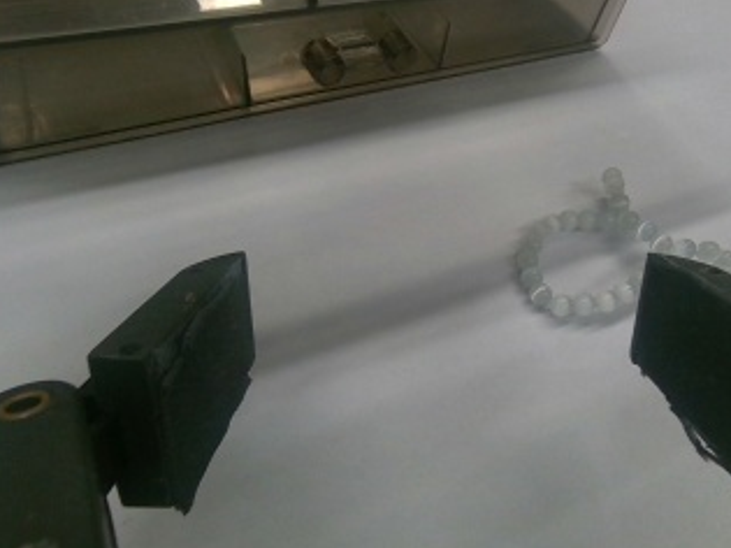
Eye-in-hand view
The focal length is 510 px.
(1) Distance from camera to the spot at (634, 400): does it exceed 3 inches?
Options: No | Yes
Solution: Yes
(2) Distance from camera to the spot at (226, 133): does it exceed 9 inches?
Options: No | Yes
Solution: No
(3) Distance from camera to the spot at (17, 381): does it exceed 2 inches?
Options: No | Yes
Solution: Yes
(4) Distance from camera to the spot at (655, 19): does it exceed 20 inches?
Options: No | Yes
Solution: No
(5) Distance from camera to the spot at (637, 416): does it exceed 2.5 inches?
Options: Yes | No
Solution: Yes
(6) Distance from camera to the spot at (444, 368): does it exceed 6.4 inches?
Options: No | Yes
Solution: No
